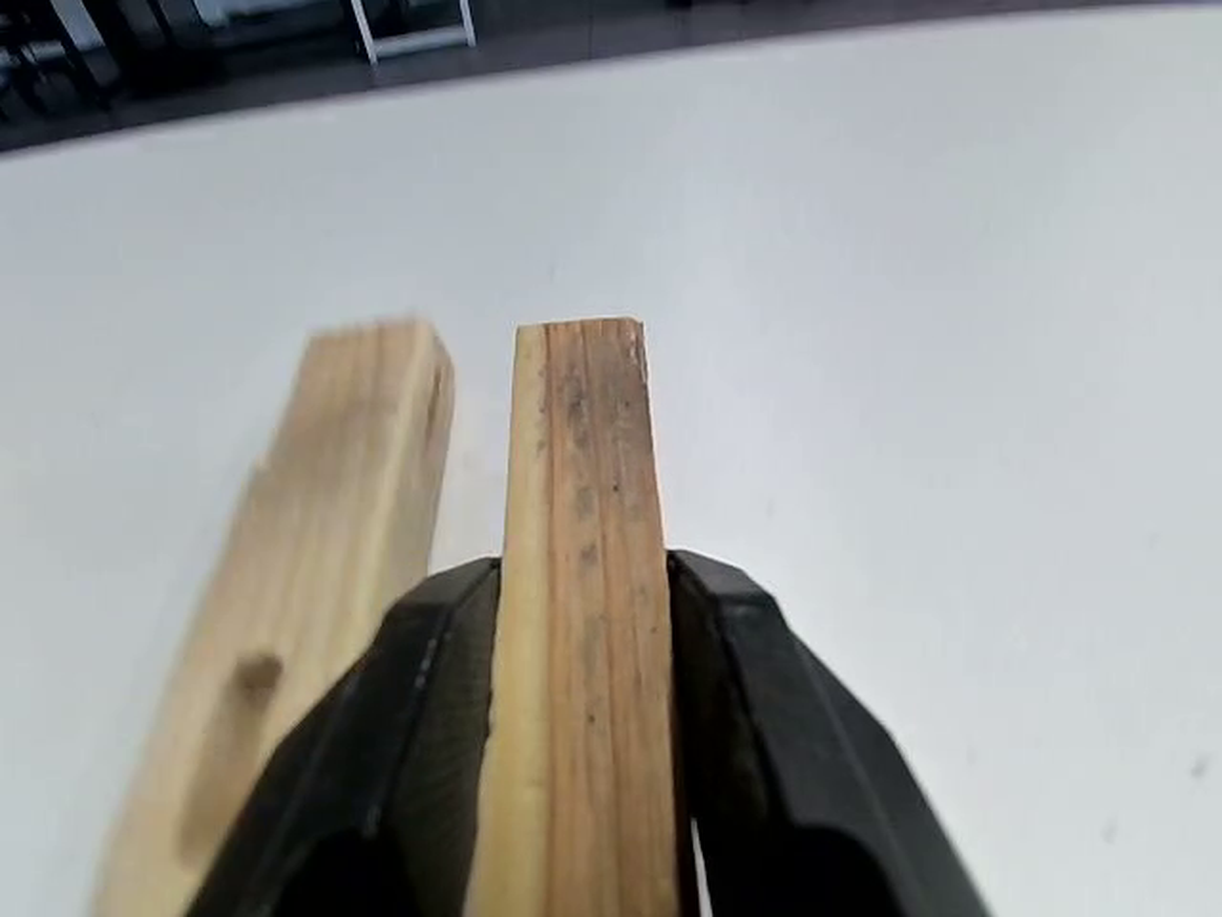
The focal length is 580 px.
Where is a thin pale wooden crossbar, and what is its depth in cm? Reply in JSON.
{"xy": [579, 430], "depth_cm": 11.3}
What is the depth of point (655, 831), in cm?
7.2
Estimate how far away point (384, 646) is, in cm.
7.1
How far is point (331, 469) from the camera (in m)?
0.13
